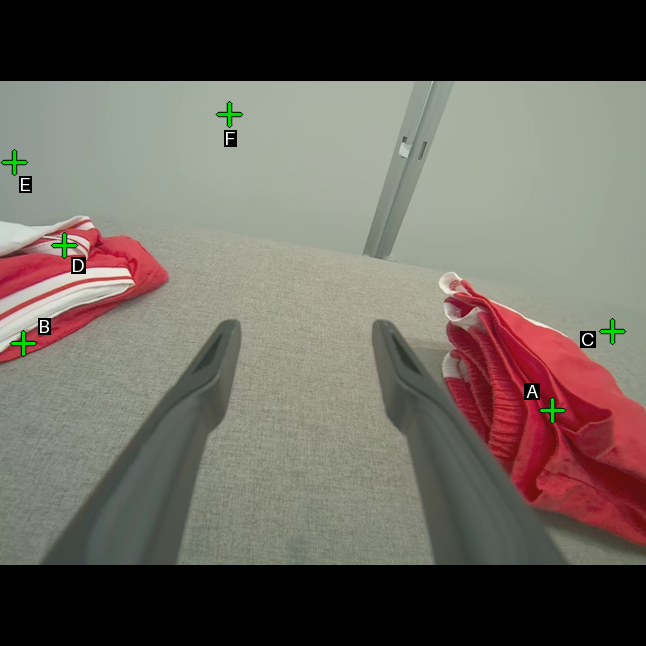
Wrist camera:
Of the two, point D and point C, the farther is point C.
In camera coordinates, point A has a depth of 18.2 centimetres.
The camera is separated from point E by 61.4 centimetres.
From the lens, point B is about 20.2 centimetres away.
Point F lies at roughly 60.8 centimetres from the camera.
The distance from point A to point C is 35.2 centimetres.
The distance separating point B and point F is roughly 58.5 centimetres.
